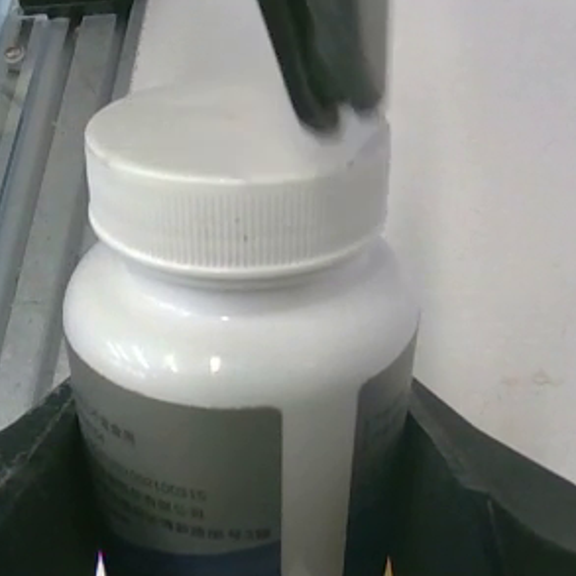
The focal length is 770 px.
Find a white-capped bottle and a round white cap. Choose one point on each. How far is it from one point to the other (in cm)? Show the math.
White-capped bottle: pixel (240, 313), depth ≈ 9.1 cm
Round white cap: pixel (209, 181), depth ≈ 8.4 cm
Gap across the image ≈ 1.5 cm
Depth gap = 9.1 - 8.4 = 0.7 cm
Distance = √(gap across the image² + depth gap²) = √(1.5² + 0.7²) = 1.7 cm
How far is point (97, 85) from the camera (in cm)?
42.5
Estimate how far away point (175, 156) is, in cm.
8.7
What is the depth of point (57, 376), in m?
0.352
